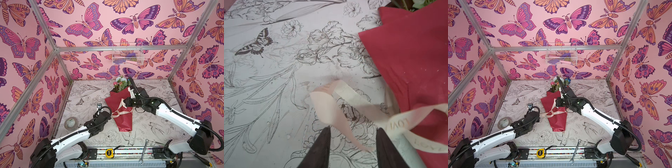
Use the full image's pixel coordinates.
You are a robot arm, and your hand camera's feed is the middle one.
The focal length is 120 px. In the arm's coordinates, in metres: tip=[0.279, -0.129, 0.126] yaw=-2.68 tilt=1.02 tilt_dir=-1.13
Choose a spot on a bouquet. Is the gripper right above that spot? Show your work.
Bouquet: at (447, 66)
Where the gripper would land: (349, 140)
Error right in the picture: about 0.179 m
Error up in the picture: about 0.108 m
Picture right, in the arm's axes = (cos(yaw), sin(yaw)) = (cos(-2.68), sin(-2.68)) = (-0.895, -0.445)
Picture up, in the arm's axes = (-sin(yaw), cos(yaw)) = (0.445, -0.895)
Move = error right * picture right + error up * picture up = 0.179 * (-0.895, -0.445) + 0.108 * (0.445, -0.895) = (-0.112, -0.176) m
Goal = tip + move = (0.279, -0.129) + (-0.112, -0.176) = (0.167, -0.305) m
Distance to move = sqrt((-0.112)^2 + (-0.176)^2) = 0.209 m
Lined up (within 0.02 m)? 0.209 >= 0.02, so no
